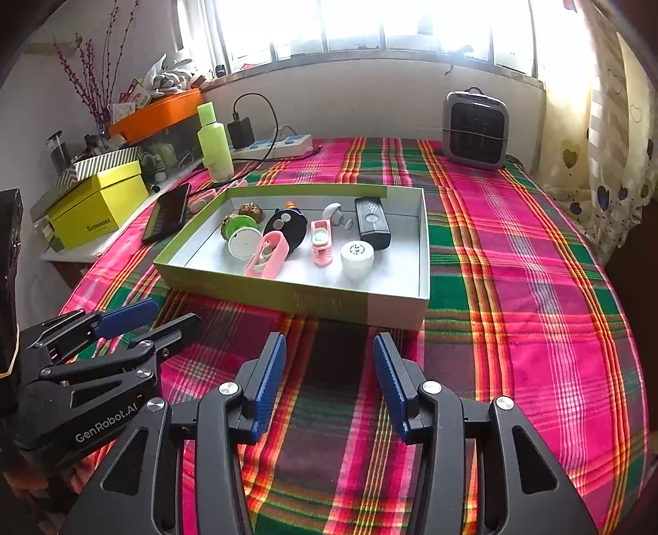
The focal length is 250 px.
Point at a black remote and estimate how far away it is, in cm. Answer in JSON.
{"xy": [371, 218], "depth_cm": 22.8}
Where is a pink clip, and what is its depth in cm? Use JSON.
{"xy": [272, 250], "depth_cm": 22.7}
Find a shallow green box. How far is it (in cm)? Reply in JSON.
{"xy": [366, 305], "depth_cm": 15.9}
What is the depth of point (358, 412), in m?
0.134
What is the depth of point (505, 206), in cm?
26.7
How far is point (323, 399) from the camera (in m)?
0.143
